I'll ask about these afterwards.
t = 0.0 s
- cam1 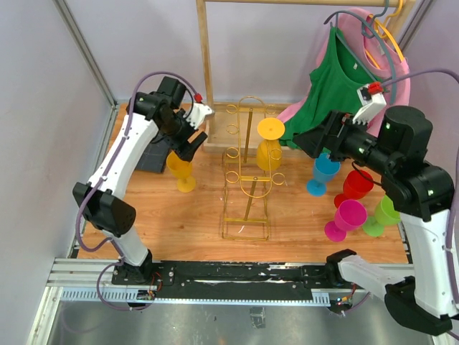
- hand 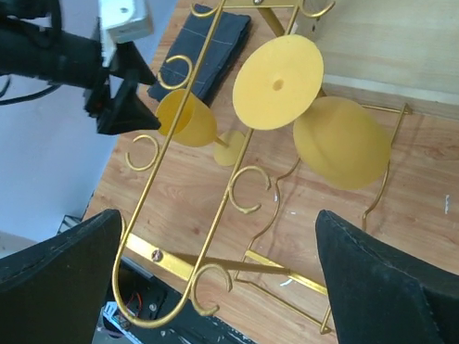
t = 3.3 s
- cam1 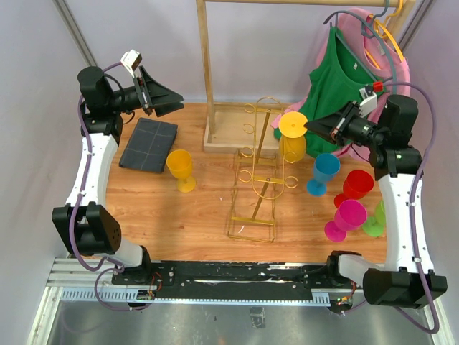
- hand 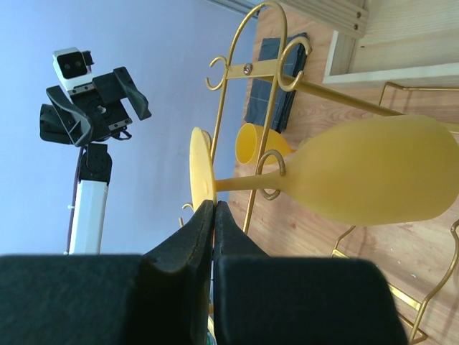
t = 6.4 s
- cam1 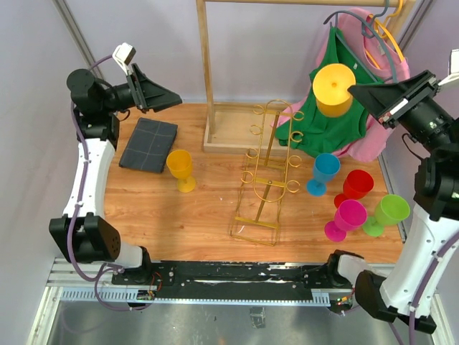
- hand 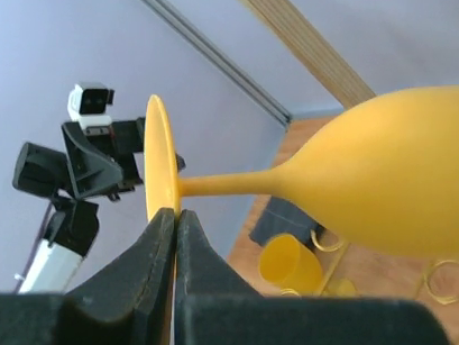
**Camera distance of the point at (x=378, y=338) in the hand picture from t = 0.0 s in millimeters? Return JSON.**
{"answer_mm": 88}

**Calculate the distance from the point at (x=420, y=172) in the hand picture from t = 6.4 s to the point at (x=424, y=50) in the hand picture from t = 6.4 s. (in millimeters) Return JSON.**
{"answer_mm": 736}

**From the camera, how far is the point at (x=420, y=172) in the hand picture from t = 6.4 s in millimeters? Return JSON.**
{"answer_mm": 168}

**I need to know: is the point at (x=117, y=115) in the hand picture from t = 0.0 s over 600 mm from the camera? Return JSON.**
{"answer": false}

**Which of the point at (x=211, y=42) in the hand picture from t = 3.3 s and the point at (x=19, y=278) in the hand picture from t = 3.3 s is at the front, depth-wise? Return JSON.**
{"answer": "point at (x=19, y=278) in the hand picture from t = 3.3 s"}

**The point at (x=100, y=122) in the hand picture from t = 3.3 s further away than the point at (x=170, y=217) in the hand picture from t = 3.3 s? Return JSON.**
{"answer": false}

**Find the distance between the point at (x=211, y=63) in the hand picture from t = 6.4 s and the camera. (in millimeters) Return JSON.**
{"answer_mm": 1116}

